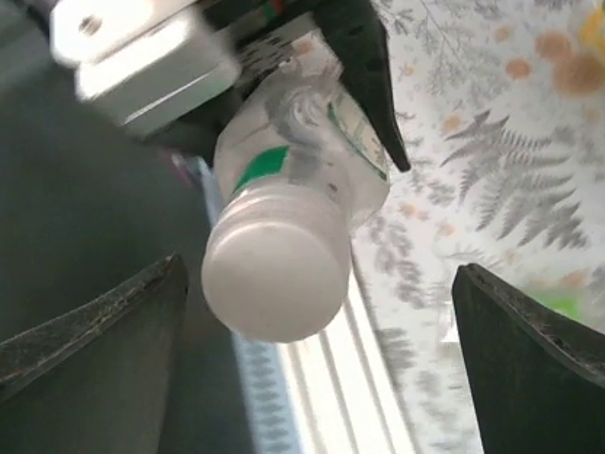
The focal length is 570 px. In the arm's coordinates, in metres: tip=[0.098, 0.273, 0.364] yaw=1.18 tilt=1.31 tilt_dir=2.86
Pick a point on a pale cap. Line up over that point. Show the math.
Pale cap: pixel (277, 268)
Where the gripper would land: (319, 273)
Offset right in the image ≈ -0.010 m
Offset up in the image ≈ 0.001 m
Image right, in the arm's axes = (cos(yaw), sin(yaw)) = (cos(1.18), sin(1.18)) = (0.381, 0.925)
Image up, in the arm's axes = (-sin(yaw), cos(yaw)) = (-0.925, 0.381)
Move = offset right · image right + offset up · image up = -0.010 · (0.381, 0.925) + 0.001 · (-0.925, 0.381) = (-0.005, -0.009) m
Target = tip + move = (0.098, 0.273) + (-0.005, -0.009) = (0.093, 0.264) m
Distance to move = √((-0.005)² + (-0.009)²) = 0.010 m
Lined up already (within 0.02 m)? 0.010 < 0.02, so yes
